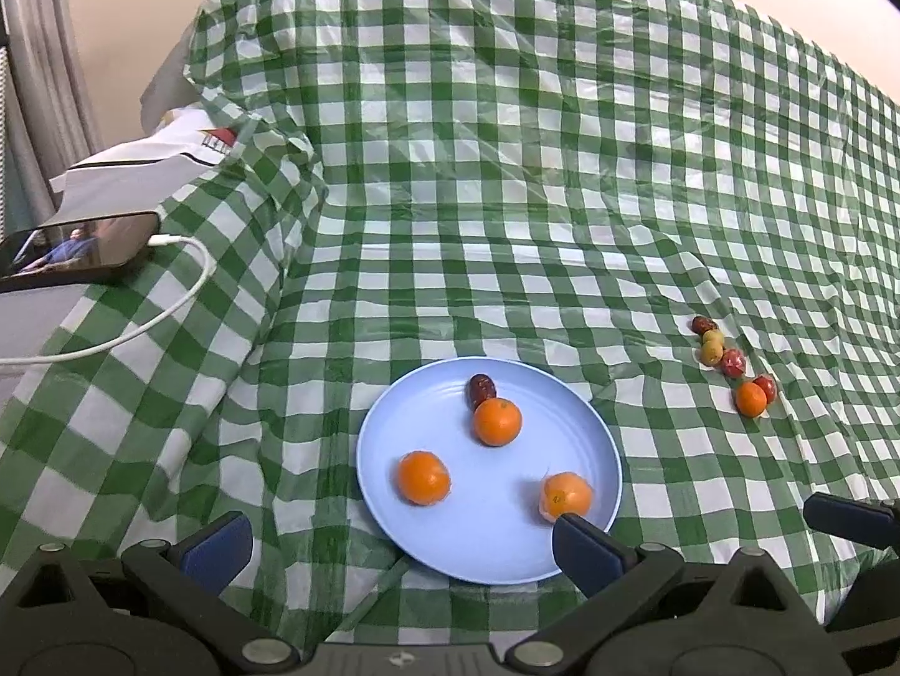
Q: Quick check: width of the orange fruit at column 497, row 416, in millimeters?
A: About 38 mm
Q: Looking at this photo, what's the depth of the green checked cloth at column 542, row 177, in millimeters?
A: About 569 mm
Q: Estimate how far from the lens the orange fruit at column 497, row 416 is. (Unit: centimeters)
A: About 35.2 cm
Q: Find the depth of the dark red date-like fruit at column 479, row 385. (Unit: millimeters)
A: About 384 mm
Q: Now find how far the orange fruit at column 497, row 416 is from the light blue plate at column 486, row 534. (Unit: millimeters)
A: About 91 mm
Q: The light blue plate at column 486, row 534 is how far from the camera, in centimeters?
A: About 31.4 cm
